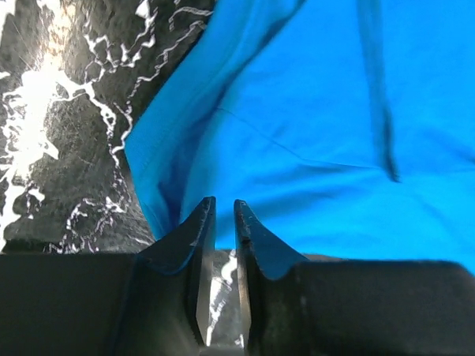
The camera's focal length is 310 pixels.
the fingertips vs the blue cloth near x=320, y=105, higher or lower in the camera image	Lower.
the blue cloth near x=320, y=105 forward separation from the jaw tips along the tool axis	5.5 cm.
